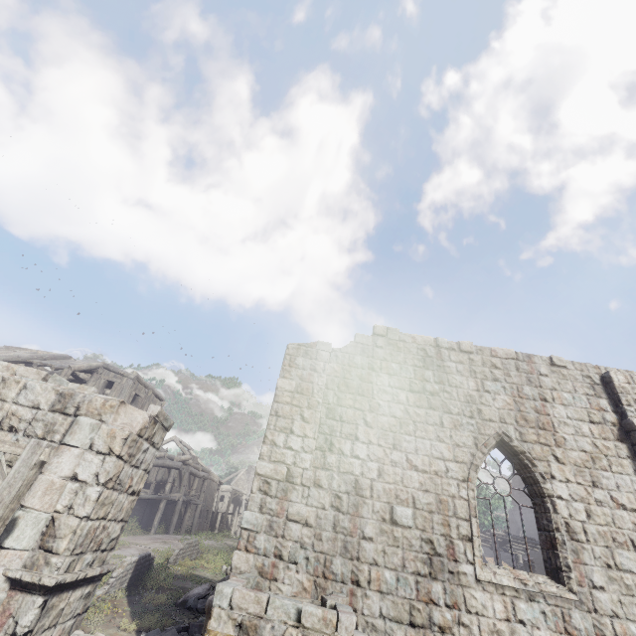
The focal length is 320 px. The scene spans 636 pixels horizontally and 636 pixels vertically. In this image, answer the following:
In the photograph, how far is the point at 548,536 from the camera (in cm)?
752

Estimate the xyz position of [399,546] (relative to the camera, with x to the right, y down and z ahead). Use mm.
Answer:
(1841, 5121, 7141)

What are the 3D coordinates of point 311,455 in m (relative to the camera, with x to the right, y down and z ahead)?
(-0.16, 3.38, 7.81)

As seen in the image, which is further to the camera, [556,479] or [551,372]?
[551,372]

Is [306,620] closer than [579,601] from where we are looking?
Yes

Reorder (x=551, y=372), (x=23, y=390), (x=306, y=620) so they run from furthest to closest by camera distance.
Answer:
(x=551, y=372) → (x=23, y=390) → (x=306, y=620)

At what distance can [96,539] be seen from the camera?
737 cm

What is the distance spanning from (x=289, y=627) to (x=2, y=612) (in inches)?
220

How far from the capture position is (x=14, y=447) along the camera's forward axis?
17.9 feet

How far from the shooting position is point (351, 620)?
14.6 ft

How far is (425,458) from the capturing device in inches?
323

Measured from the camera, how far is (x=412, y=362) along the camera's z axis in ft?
32.0

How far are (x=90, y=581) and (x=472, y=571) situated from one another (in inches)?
347

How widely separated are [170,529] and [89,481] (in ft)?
74.2

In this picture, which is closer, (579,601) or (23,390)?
(579,601)

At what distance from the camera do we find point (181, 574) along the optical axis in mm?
14273

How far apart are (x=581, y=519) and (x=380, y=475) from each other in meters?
4.81

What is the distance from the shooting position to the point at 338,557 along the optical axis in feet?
22.8

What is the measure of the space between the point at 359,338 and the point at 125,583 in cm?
1242

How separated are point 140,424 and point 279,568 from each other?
4.81 meters

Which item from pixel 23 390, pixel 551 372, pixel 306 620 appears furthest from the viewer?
pixel 551 372

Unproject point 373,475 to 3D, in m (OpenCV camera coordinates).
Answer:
(1.37, 3.92, 7.91)

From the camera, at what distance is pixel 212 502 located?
38.1 m
